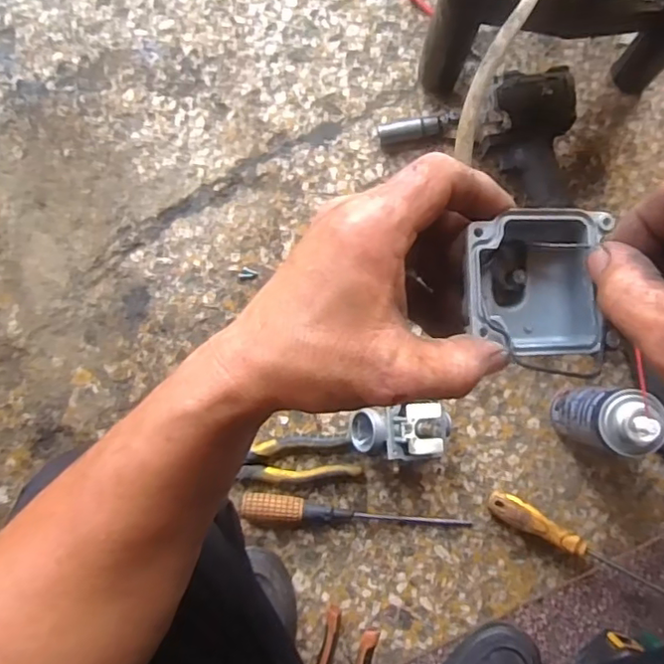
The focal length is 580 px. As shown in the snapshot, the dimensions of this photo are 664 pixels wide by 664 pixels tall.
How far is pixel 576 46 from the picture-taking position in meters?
0.665

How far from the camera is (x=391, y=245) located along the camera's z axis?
0.221m

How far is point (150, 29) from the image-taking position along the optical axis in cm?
70.4

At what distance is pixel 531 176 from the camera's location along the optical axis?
630 mm

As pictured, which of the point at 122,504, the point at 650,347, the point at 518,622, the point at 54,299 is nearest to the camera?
the point at 650,347

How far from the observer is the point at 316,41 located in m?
0.692

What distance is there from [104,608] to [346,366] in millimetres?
151

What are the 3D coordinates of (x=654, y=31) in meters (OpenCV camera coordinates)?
(0.316, -0.295, 0.568)

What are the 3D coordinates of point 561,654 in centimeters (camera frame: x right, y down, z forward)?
(24.7, 34.7, 62.3)

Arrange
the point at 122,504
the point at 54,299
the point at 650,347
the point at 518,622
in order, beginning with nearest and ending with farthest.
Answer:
the point at 650,347 → the point at 122,504 → the point at 518,622 → the point at 54,299

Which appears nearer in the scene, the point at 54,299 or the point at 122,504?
the point at 122,504

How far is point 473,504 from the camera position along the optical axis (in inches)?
25.26

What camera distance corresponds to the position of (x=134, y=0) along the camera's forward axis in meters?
0.708

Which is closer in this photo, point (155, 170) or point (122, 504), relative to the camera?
point (122, 504)

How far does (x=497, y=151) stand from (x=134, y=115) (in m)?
0.428

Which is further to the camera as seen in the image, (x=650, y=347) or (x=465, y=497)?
(x=465, y=497)

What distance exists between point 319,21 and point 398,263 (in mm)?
583

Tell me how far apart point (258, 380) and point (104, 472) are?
0.261 ft

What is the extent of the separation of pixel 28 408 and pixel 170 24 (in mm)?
495

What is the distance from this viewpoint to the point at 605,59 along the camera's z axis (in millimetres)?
664

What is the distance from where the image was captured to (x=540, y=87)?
600mm

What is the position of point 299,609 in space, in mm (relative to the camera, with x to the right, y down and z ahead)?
(-36, 311, 649)

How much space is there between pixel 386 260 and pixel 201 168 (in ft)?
1.736
